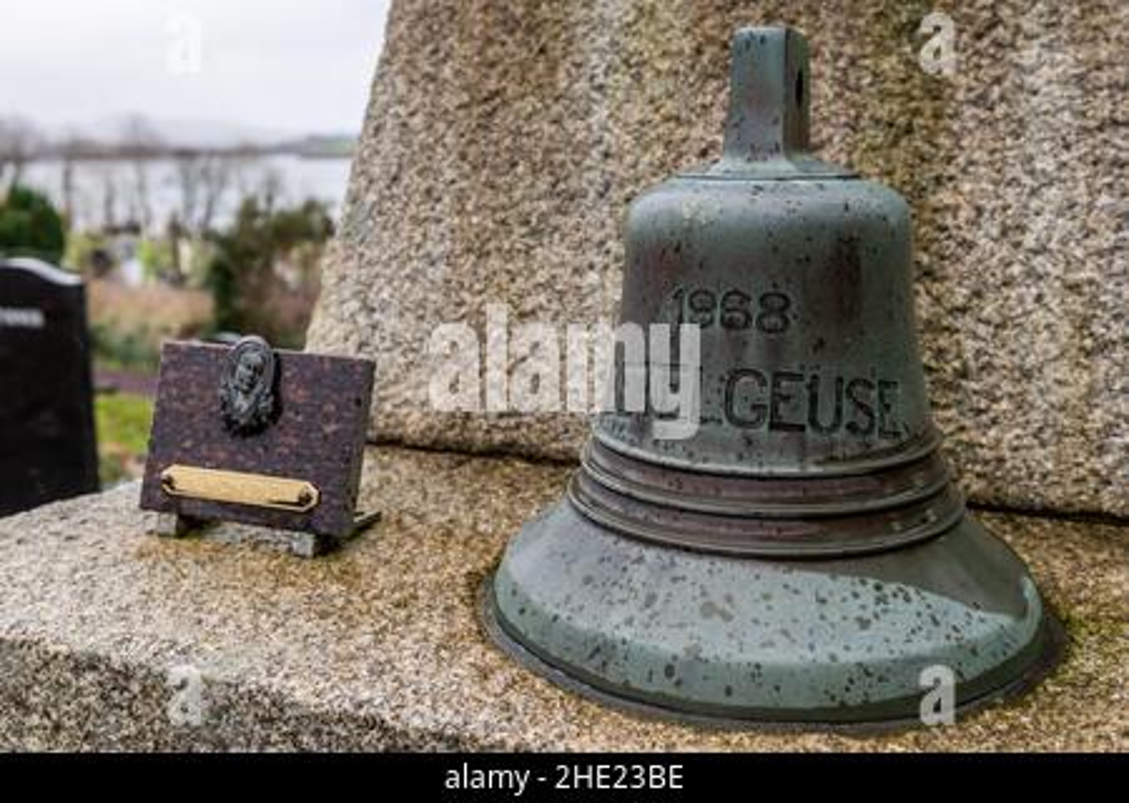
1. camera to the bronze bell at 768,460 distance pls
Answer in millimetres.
around 900 mm
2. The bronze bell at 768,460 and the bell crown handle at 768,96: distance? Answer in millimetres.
around 198 mm
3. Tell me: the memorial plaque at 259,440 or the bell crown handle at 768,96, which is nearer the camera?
the bell crown handle
